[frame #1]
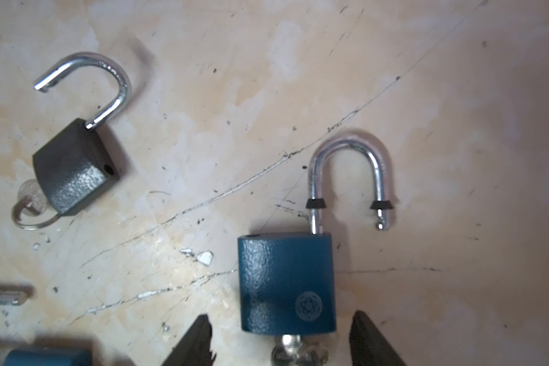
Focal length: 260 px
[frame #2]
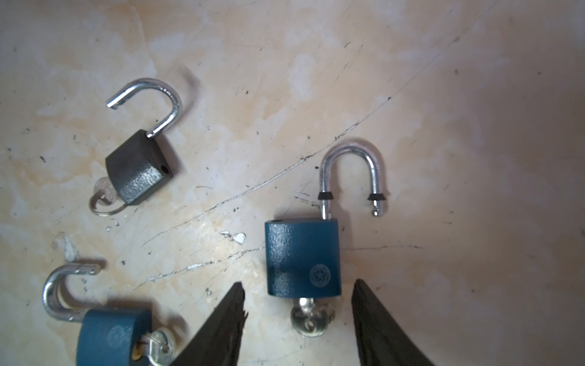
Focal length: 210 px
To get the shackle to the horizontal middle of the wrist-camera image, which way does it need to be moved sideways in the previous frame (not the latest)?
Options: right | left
right
